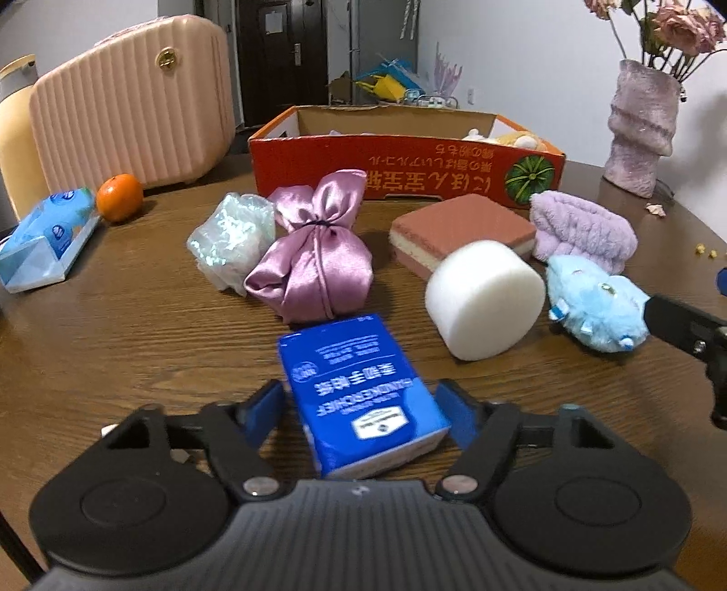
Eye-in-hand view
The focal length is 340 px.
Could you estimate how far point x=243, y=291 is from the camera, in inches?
around 8.5 inches
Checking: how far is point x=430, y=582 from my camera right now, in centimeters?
around 3.6 centimeters
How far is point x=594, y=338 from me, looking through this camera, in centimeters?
around 16.9 centimeters
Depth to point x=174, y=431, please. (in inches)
around 3.3 inches
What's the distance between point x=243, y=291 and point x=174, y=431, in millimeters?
around 142 millimeters
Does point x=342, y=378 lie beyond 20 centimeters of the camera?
no
